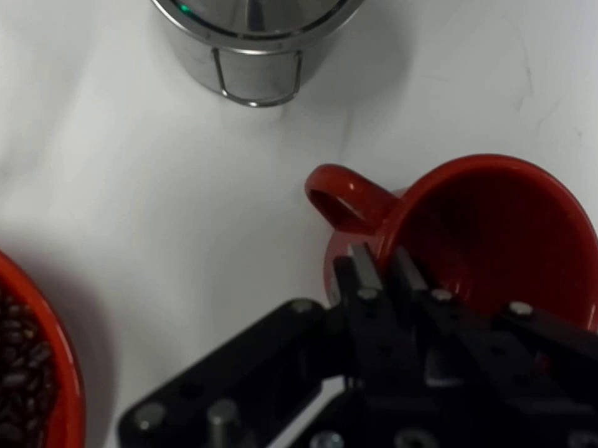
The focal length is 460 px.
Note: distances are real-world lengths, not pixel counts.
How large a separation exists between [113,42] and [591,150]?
0.267 m

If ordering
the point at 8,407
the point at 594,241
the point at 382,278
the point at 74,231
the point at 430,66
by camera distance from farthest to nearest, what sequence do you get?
the point at 430,66 → the point at 74,231 → the point at 8,407 → the point at 594,241 → the point at 382,278

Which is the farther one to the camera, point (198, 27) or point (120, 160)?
point (120, 160)

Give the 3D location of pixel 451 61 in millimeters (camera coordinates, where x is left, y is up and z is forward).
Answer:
(-84, 90, 255)

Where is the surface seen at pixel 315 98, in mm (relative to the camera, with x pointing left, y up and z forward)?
(-9, 67, 245)

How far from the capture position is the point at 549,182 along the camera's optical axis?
0.547 feet

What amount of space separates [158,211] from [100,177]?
0.034 meters

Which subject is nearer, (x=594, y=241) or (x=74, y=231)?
(x=594, y=241)

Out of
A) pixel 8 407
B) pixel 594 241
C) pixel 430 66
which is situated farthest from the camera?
pixel 430 66

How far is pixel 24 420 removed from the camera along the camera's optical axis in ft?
0.652

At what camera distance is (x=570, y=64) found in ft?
0.859

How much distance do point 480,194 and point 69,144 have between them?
0.199 meters

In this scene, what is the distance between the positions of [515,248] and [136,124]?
19.2 centimetres

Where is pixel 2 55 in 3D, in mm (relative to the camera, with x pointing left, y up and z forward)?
(151, 86, 231)

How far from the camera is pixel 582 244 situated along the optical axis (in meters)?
0.170

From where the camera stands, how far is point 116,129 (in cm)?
23.4

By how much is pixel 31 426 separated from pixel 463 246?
21.6cm

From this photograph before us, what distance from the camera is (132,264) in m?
0.229

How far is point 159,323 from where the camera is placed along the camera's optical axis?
0.750ft

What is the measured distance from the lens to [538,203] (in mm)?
177

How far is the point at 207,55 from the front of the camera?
0.188 m

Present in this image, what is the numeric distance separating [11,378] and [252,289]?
0.371 ft
